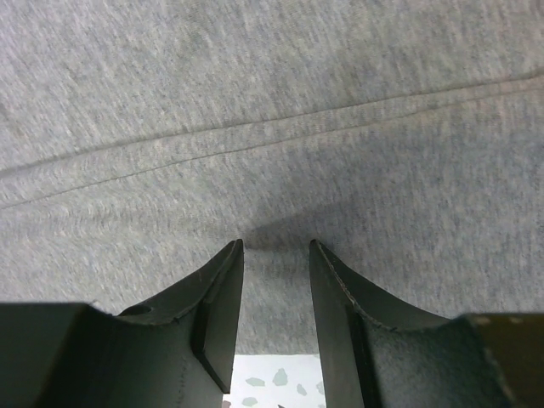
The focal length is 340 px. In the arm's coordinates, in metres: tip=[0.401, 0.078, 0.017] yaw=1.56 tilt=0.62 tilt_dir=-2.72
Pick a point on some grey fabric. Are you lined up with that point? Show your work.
Grey fabric: pixel (172, 129)
Going straight down, the gripper lands at: (278, 245)
Gap right in the picture ≈ -0.049 m
Gap up in the picture ≈ 0.051 m
Picture right, in the arm's axes = (cos(yaw), sin(yaw)) = (cos(1.56), sin(1.56)) = (0.011, 1.000)
Picture up, in the arm's axes = (-sin(yaw), cos(yaw)) = (-1.000, 0.011)
Move = gap right × picture right + gap up × picture up = -0.049 × (0.011, 1.000) + 0.051 × (-1.000, 0.011) = (-0.052, -0.048) m
Goal = tip + move = (0.401, 0.078) + (-0.052, -0.048) = (0.349, 0.030) m
Distance to move = √((-0.052)² + (-0.048)²) = 0.071 m
Lined up (within 0.02 m)? 0.071 ≥ 0.02, so no
